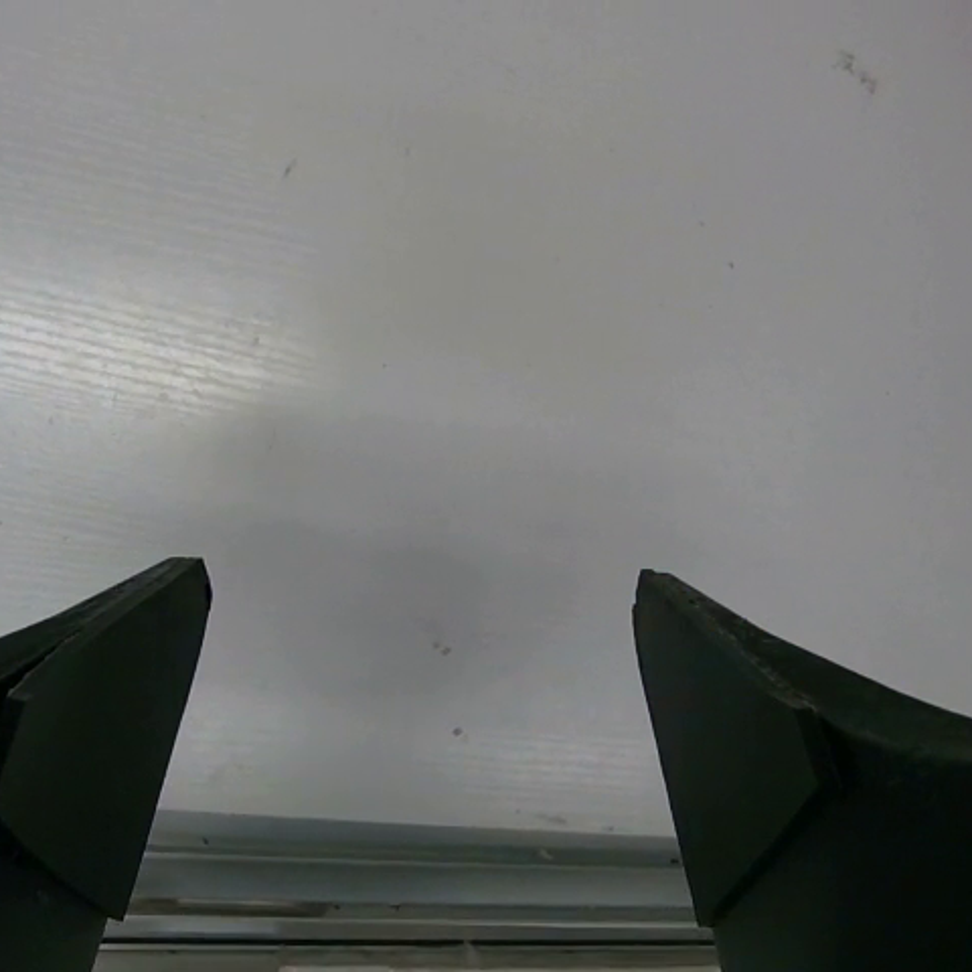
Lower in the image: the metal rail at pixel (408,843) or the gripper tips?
The metal rail at pixel (408,843)
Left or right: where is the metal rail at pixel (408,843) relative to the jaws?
left
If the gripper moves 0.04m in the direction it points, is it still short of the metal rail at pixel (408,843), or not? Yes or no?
No
